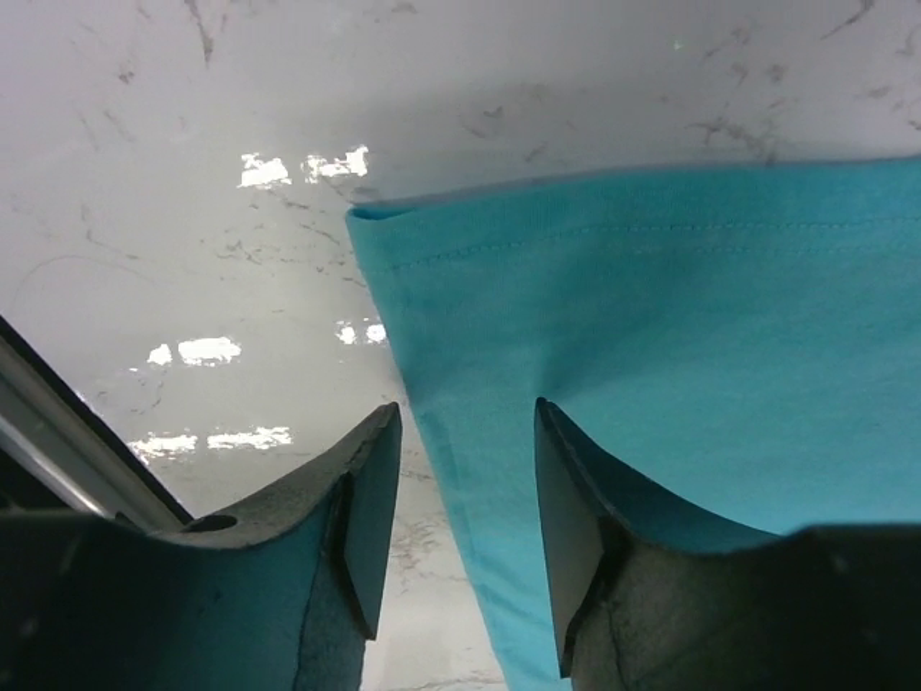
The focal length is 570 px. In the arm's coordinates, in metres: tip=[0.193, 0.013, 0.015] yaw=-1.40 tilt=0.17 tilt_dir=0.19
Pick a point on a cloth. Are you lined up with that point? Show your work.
Cloth: at (717, 320)
Going straight down, the gripper lands at: (462, 393)
Gap right in the picture ≈ 0.062 m
Gap up in the picture ≈ 0.029 m
Picture right, in the arm's axes = (cos(yaw), sin(yaw)) = (cos(-1.40), sin(-1.40)) = (0.170, -0.985)
Picture up, in the arm's axes = (-sin(yaw), cos(yaw)) = (0.985, 0.170)
Move = gap right · picture right + gap up · picture up = 0.062 · (0.170, -0.985) + 0.029 · (0.985, 0.170) = (0.039, -0.056) m
Goal = tip + move = (0.193, 0.013) + (0.039, -0.056) = (0.232, -0.043) m
Distance to move = √(0.039² + (-0.056)²) = 0.068 m
Lined up (within 0.02 m)? 0.068 ≥ 0.02, so no
